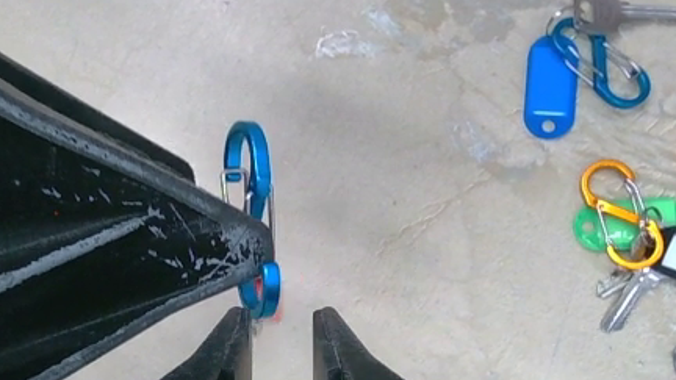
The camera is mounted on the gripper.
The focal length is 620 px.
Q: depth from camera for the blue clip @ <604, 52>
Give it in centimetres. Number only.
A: 27.3
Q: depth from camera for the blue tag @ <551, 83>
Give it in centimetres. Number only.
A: 27.9
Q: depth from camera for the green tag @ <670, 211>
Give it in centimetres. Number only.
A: 26.7
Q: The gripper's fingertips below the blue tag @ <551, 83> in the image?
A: yes
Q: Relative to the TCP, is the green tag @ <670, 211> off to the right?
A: yes
